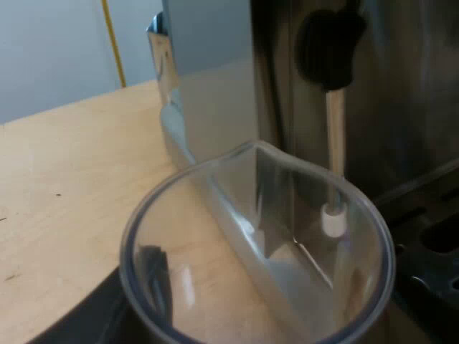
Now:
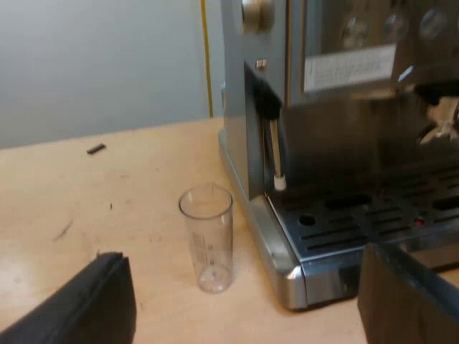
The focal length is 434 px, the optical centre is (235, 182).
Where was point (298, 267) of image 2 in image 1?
out of view
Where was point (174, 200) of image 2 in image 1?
[103, 258]
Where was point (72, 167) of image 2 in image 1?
out of view
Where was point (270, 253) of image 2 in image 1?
out of view
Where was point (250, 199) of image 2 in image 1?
[269, 254]
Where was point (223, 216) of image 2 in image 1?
out of view
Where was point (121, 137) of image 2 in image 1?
out of view
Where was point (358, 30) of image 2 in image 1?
out of view
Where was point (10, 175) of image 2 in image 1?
out of view
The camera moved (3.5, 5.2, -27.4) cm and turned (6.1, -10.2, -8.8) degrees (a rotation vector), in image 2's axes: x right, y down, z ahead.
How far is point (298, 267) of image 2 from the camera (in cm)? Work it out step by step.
Match in image 1: out of view, so can't triangulate
Depth by eye ≈ 41.8 cm
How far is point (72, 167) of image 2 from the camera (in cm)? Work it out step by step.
Match in image 1: out of view, so can't triangulate
Depth by eye ≈ 68.0 cm
